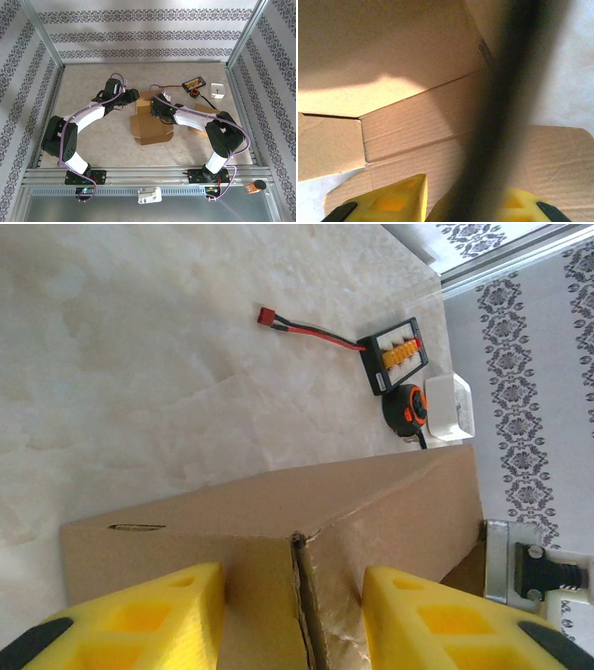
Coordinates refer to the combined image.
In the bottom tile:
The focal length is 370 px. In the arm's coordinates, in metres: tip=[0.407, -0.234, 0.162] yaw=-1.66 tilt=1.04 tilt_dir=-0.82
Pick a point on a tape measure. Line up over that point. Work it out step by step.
Tape measure: at (405, 407)
Where the gripper would land: (293, 583)
Error right in the picture ≈ 0.302 m
Error up in the picture ≈ 0.156 m
Picture right, in the arm's axes = (cos(yaw), sin(yaw)) = (cos(-1.66), sin(-1.66)) = (-0.089, -0.996)
Picture up, in the arm's axes = (-sin(yaw), cos(yaw)) = (0.996, -0.089)
Move = error right × picture right + error up × picture up = 0.302 × (-0.089, -0.996) + 0.156 × (0.996, -0.089) = (0.128, -0.315) m
Target = tip + move = (0.407, -0.234) + (0.128, -0.315) = (0.535, -0.549) m
Length of the move = √(0.128² + (-0.315)²) = 0.340 m
Already lined up (within 0.02 m)? 0.340 ≥ 0.02, so no
